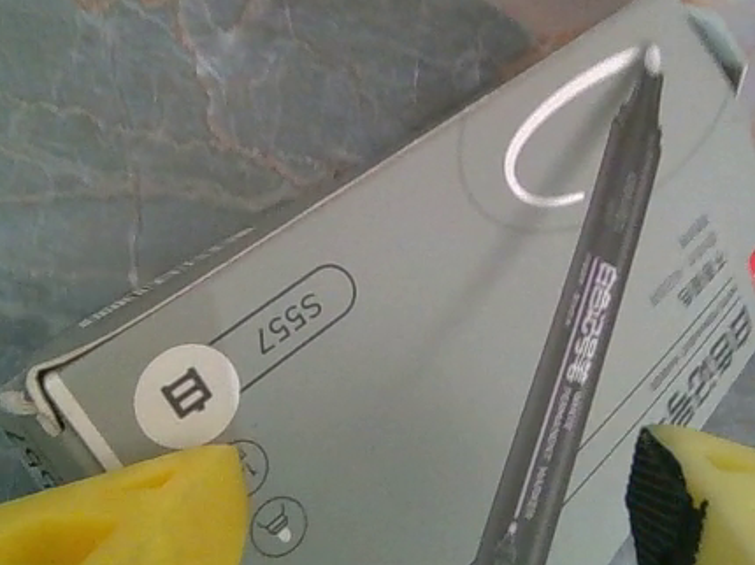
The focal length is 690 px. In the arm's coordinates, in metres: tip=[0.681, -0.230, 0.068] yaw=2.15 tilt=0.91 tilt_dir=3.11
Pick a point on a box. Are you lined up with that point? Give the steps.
Box: at (401, 348)
Where the gripper would land if it went straight down: (384, 456)
Error right in the picture ~ 0.002 m
Error up in the picture ~ 0.016 m
Picture right, in the arm's axes = (cos(yaw), sin(yaw)) = (cos(2.15), sin(2.15)) = (-0.547, 0.837)
Picture up, in the arm's axes = (-sin(yaw), cos(yaw)) = (-0.837, -0.547)
Move = error right * picture right + error up * picture up = 0.002 * (-0.547, 0.837) + 0.016 * (-0.837, -0.547) = (-0.014, -0.007) m
Target = tip + move = (0.681, -0.230) + (-0.014, -0.007) = (0.667, -0.237) m
Distance to move = sqrt((-0.014)**2 + (-0.007)**2) = 0.016 m
Lined up (within 0.02 m)? 0.016 < 0.02, so yes
